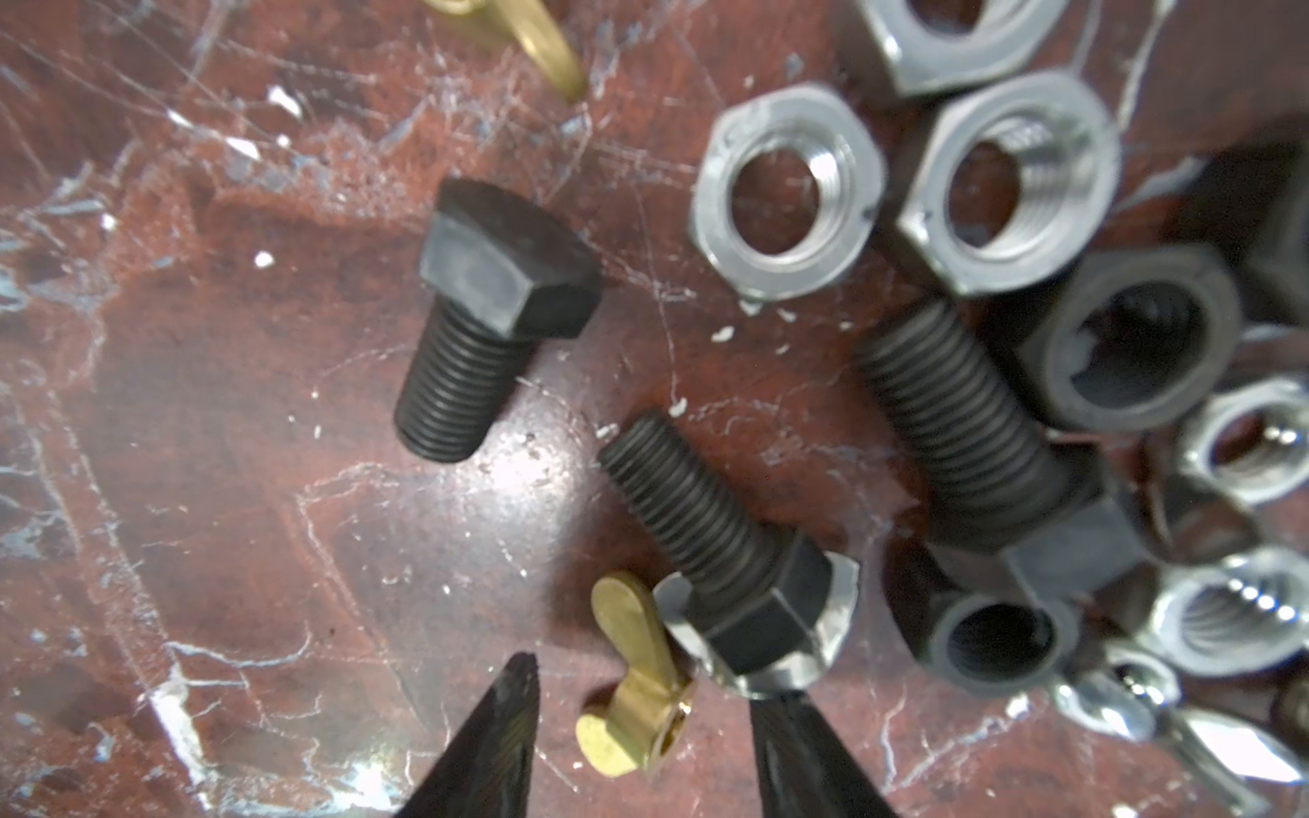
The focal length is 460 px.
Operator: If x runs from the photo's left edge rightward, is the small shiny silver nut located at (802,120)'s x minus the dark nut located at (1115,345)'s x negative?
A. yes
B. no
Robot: A
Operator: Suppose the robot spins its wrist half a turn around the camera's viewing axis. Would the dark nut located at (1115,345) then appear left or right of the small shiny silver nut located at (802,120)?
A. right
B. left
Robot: B
